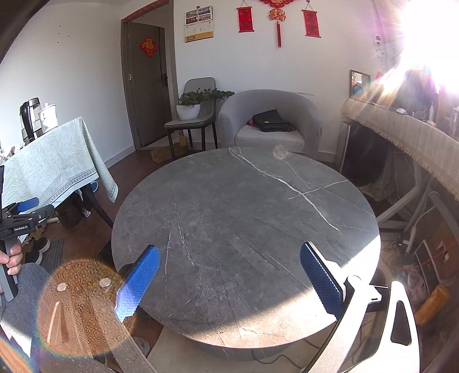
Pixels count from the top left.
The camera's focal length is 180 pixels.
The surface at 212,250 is 0 mm above the table.
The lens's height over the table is 180 mm.
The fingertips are 77 mm off the table.
